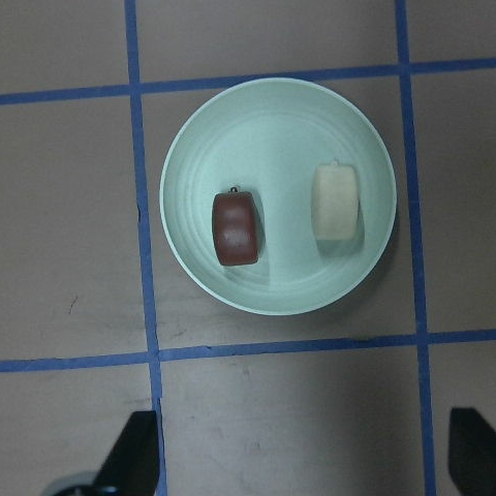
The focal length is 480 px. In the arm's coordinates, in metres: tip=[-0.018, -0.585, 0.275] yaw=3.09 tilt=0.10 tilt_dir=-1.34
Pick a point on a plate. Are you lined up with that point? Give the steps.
Plate: at (261, 136)
Spot straight below the gripper: (286, 315)
Gap right in the image ≈ -0.020 m
Gap up in the image ≈ 0.157 m
Image right, in the arm's axes = (cos(yaw), sin(yaw)) = (cos(3.09), sin(3.09)) = (-0.999, 0.052)
Image up, in the arm's axes = (-sin(yaw), cos(yaw)) = (-0.052, -0.999)
Move = gap right × image right + gap up × image up = -0.020 × (-0.999, 0.052) + 0.157 × (-0.052, -0.999) = (0.012, -0.158) m
Goal = tip + move = (-0.018, -0.585) + (0.012, -0.158) = (-0.006, -0.743) m
Length of the move = √(0.012² + (-0.158)²) = 0.158 m
Lined up (within 0.02 m)? 0.158 ≥ 0.02, so no
